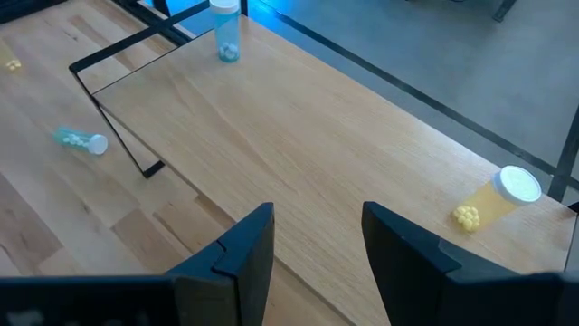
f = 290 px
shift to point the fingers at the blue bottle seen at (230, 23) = left by 0.074 metres, then up by 0.083 metres
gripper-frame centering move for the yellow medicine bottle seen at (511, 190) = right by 0.126 metres, then down by 0.025 metres
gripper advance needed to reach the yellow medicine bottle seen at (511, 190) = 0.070 metres
